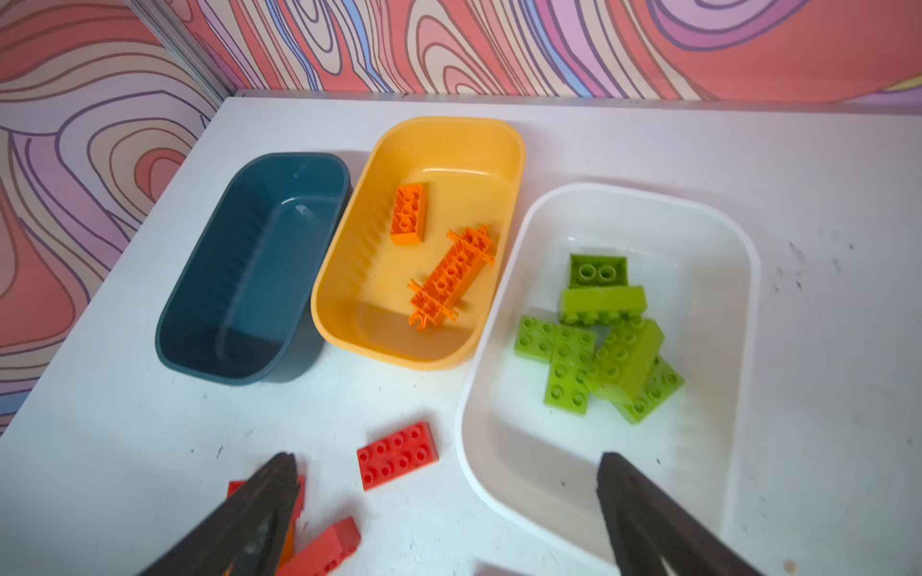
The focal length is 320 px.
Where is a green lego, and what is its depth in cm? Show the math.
Location: (593, 305)
Opposite edges: (602, 287), (603, 323)
Span in pixels = √((603 − 602)² + (323 − 287)²) = 36 px
True span ≈ 2.9 cm
Depth = focal length × true span ÷ span in pixels = 320 × 2.9 ÷ 36 = 25.8 cm
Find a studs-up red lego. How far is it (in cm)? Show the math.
Location: (405, 450)
Opposite edges: (360, 470), (432, 440)
Span in pixels = √((432 − 360)² + (470 − 440)²) = 78 px
True span ≈ 6.6 cm
Depth = focal length × true span ÷ span in pixels = 320 × 6.6 ÷ 78 = 27.1 cm
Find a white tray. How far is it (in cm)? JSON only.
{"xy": [529, 450], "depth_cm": 26.5}
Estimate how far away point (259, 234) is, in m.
0.418
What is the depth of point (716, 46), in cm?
33.5
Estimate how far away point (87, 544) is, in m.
0.326
